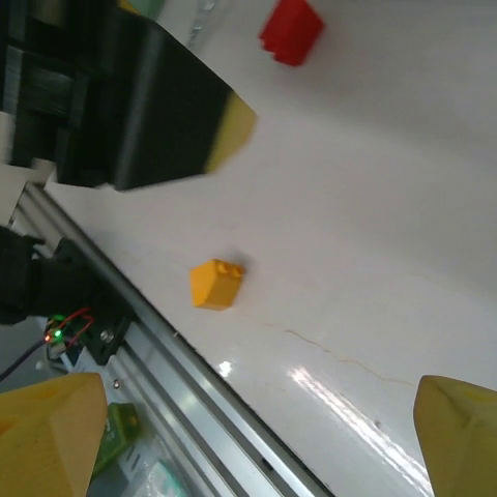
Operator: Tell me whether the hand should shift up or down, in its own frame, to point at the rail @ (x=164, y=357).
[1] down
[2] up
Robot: [1] down
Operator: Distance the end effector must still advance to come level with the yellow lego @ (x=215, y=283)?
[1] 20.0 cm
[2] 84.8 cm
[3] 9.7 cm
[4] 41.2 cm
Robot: [1] 20.0 cm
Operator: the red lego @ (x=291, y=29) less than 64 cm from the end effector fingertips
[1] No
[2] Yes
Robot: [2] Yes
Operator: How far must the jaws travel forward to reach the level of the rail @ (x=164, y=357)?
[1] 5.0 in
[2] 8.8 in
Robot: [2] 8.8 in
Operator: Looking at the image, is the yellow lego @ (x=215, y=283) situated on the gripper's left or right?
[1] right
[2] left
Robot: [2] left
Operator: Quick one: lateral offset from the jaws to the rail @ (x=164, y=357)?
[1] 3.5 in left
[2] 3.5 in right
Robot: [1] 3.5 in left
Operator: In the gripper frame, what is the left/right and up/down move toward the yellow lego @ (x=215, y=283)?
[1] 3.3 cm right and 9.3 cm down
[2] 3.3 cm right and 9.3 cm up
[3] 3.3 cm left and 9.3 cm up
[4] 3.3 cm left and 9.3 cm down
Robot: [4] 3.3 cm left and 9.3 cm down
